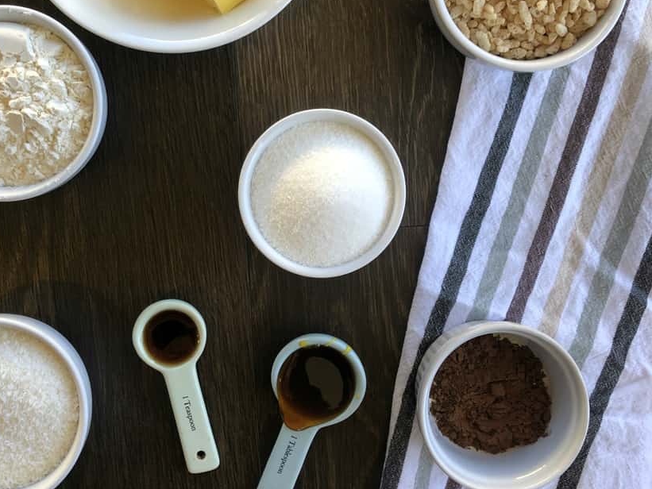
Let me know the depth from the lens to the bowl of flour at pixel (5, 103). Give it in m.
0.450 m

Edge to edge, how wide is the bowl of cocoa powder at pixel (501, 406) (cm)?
8.5 cm

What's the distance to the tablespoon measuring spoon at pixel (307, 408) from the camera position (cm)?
49.4 cm

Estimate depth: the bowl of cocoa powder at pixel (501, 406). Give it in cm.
48.5 cm

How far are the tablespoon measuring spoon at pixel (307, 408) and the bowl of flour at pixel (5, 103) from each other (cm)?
21.3 cm

